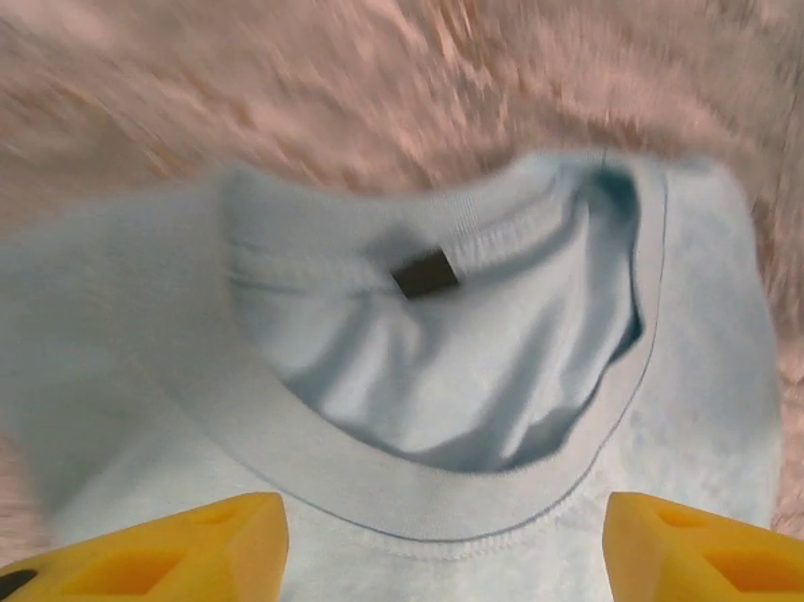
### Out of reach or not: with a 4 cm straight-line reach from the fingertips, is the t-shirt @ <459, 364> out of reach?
Yep

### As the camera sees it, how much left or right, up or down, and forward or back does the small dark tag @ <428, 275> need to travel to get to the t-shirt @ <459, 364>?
Right by 0.9 cm, then down by 2.6 cm, then forward by 0.4 cm

